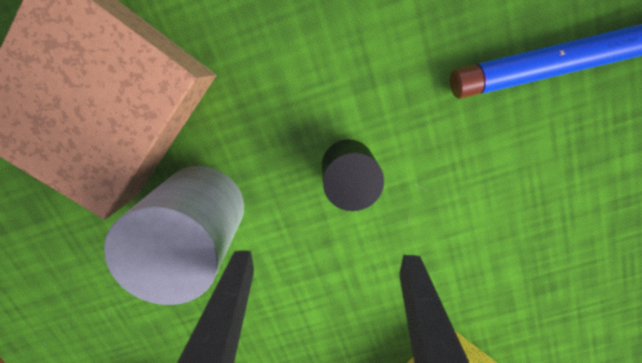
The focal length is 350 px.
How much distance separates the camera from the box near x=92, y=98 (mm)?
~145 millimetres
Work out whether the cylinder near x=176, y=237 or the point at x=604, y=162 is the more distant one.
the point at x=604, y=162
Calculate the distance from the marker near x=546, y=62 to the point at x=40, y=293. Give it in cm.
~30 centimetres
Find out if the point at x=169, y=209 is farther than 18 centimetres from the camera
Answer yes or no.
no
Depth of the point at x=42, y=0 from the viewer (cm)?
~13 centimetres
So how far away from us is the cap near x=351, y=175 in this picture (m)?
~0.16 metres
